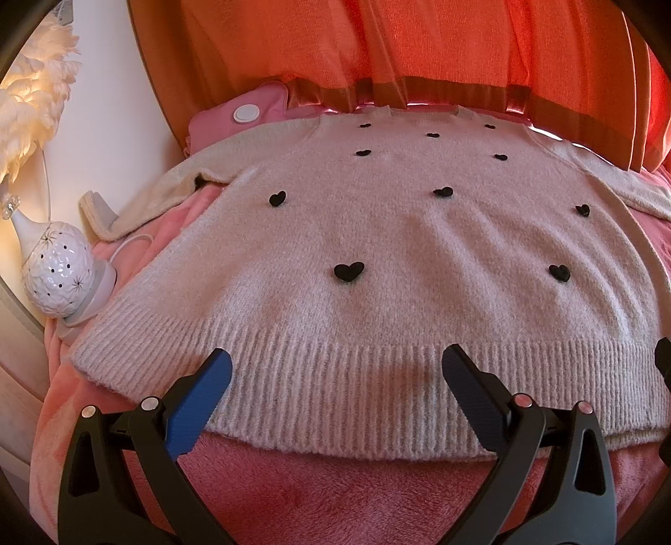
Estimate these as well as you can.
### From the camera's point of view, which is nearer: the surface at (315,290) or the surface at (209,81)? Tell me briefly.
The surface at (315,290) sits closer.

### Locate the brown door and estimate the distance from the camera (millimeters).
I can't answer that: there isn't a brown door in the photo.

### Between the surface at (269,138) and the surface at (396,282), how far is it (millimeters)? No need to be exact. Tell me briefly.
Best guess: 363 mm.

